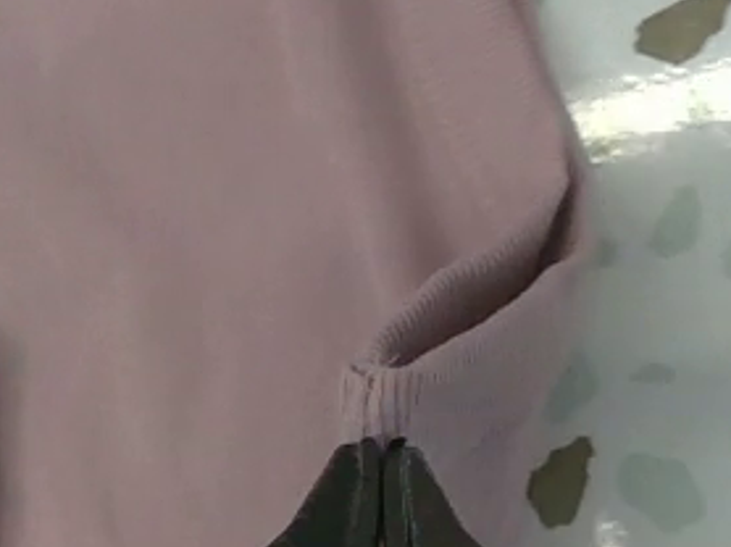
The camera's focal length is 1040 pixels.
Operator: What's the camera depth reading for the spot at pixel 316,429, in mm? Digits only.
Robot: 222
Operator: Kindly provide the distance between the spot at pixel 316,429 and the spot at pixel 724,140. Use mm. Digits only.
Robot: 101
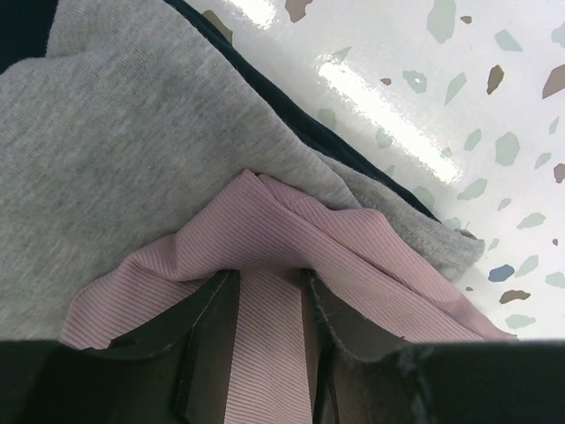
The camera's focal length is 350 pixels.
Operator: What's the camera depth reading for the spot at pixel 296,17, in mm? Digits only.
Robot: 141
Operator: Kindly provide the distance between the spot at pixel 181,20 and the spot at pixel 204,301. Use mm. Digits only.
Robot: 89
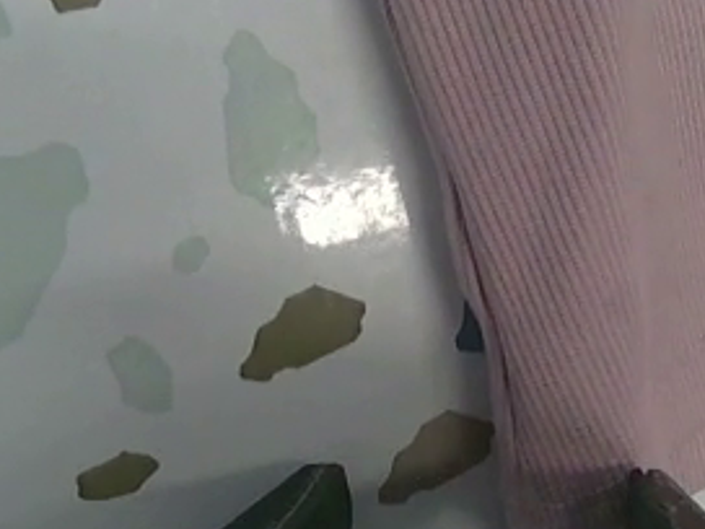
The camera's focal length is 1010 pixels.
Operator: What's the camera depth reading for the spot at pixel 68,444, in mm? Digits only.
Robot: 140
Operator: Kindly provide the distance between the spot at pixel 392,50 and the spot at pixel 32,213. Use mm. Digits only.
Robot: 51
